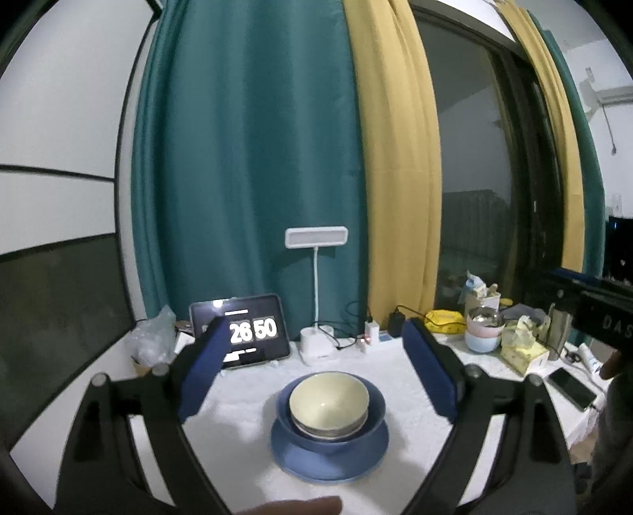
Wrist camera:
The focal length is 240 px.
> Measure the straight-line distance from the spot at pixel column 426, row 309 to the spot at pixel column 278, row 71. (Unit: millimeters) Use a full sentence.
The distance from the spot at pixel column 426, row 309 to the spot at pixel column 278, row 71 is 845 mm.
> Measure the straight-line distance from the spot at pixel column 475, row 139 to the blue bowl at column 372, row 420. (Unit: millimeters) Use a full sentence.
The distance from the spot at pixel column 475, row 139 to the blue bowl at column 372, row 420 is 1336 mm.
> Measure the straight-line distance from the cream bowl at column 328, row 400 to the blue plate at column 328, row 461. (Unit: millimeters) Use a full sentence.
The distance from the cream bowl at column 328, row 400 to the blue plate at column 328, row 461 is 111 mm.
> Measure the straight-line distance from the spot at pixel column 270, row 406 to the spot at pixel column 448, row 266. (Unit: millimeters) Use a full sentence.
The distance from the spot at pixel column 270, row 406 to the spot at pixel column 448, row 266 is 954 mm.
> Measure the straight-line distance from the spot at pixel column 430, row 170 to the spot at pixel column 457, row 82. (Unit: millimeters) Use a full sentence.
The distance from the spot at pixel column 430, row 170 to the spot at pixel column 457, row 82 is 900 mm.
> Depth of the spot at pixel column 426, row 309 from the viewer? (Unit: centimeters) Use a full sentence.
The spot at pixel column 426, row 309 is at a depth of 71.2 cm.
